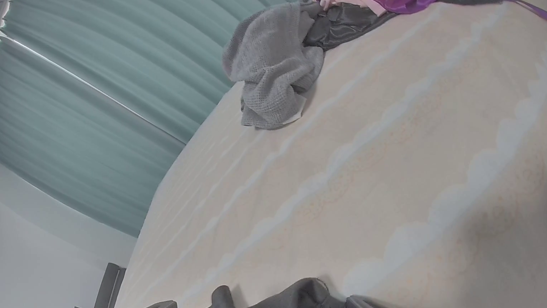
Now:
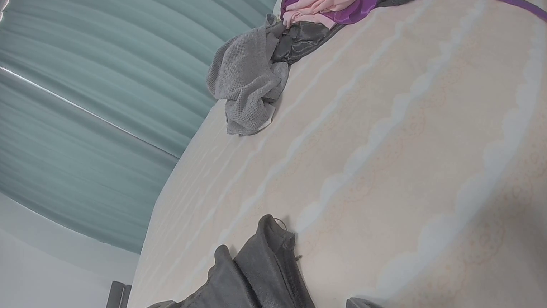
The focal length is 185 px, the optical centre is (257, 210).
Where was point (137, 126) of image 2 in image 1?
[145, 107]
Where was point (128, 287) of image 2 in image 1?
[122, 269]
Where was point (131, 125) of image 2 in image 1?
[139, 105]
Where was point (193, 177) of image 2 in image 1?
[196, 170]
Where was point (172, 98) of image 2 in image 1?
[184, 81]
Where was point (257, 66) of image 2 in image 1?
[286, 47]
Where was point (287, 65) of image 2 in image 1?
[322, 50]
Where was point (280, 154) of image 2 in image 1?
[316, 165]
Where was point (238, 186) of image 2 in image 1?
[250, 198]
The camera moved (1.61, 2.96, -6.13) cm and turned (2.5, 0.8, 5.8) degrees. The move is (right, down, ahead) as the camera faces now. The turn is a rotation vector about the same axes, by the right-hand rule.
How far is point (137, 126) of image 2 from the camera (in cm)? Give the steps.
Match in image 1: (145, 107)
Lens distortion: too large to triangulate
Depth by eye ~ 126.7 cm
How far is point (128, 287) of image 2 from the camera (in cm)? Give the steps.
Match in image 1: (122, 269)
Lens distortion: too large to triangulate
Depth by eye ~ 191.3 cm
